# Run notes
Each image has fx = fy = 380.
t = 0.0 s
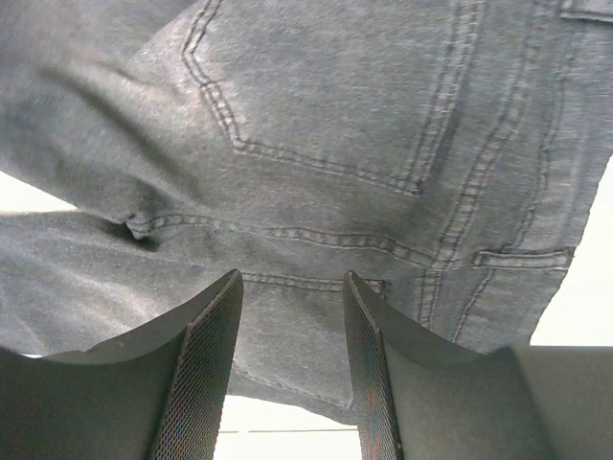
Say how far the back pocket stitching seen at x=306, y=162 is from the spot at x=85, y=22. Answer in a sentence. The vector from the back pocket stitching seen at x=306, y=162 to the spot at x=85, y=22 has a length of 15.5 cm.
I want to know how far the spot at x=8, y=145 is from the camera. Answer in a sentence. By my estimate, the spot at x=8, y=145 is 26.2 cm from the camera.
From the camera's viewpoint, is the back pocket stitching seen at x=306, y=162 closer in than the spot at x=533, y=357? Nope.
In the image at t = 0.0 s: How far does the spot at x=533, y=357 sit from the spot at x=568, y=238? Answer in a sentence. Taking depth into account, the spot at x=568, y=238 and the spot at x=533, y=357 are 24.1 cm apart.
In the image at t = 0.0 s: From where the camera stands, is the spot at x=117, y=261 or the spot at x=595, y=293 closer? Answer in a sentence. Checking the spot at x=117, y=261 against the spot at x=595, y=293, the one with less depth is the spot at x=595, y=293.
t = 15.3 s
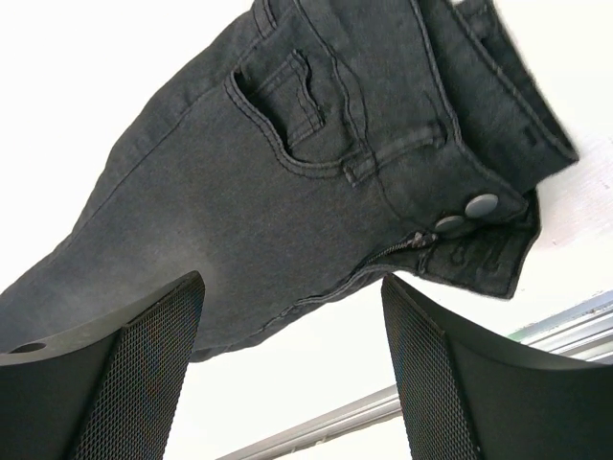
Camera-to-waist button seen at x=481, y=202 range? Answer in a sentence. The distance between the lens and the waist button seen at x=481, y=202 is 22.0 cm.
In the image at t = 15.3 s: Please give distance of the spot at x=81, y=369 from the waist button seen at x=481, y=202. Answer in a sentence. Measured point to point, the spot at x=81, y=369 and the waist button seen at x=481, y=202 are 21.4 cm apart.
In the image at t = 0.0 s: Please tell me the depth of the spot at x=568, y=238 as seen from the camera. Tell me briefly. The depth at the spot at x=568, y=238 is 22.8 cm.
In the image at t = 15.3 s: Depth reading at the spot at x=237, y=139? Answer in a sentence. Along the camera's viewing axis, the spot at x=237, y=139 is 26.5 cm out.
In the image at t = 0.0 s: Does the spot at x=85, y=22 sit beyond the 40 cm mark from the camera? Nope.
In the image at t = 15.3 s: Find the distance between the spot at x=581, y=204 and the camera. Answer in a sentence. The picture puts the spot at x=581, y=204 at a depth of 21.7 cm.
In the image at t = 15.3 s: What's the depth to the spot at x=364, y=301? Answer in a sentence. Looking through the camera, the spot at x=364, y=301 is about 30.6 cm away.
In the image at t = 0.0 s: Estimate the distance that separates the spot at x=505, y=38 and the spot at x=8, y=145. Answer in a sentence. As the crow flies, the spot at x=505, y=38 to the spot at x=8, y=145 is 32.2 cm.
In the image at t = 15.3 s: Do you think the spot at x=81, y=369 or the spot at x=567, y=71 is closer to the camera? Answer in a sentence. Of the spot at x=81, y=369 and the spot at x=567, y=71, the shallower in depth is the spot at x=81, y=369.
